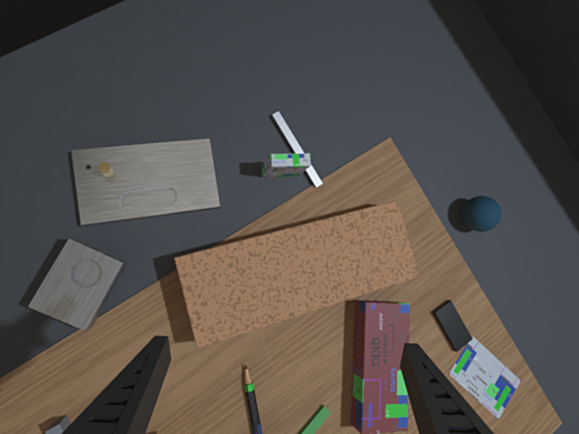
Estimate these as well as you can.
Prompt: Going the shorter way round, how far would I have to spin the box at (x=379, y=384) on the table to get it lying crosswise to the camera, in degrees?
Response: 87

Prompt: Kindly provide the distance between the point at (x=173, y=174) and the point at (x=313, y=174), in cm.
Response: 15

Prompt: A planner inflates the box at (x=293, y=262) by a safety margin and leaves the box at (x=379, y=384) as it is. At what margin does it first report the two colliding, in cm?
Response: 1

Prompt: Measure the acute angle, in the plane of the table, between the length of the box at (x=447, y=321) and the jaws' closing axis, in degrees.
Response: 57

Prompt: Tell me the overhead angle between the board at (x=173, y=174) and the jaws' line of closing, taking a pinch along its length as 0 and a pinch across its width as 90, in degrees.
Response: 11

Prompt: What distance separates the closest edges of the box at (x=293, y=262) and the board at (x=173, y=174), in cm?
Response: 4

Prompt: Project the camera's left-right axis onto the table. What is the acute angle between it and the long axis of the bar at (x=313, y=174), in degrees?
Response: 57

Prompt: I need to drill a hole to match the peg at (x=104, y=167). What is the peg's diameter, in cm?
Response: 1

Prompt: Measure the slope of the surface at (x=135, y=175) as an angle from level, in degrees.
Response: 0

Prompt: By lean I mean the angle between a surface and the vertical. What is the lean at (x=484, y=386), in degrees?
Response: 90

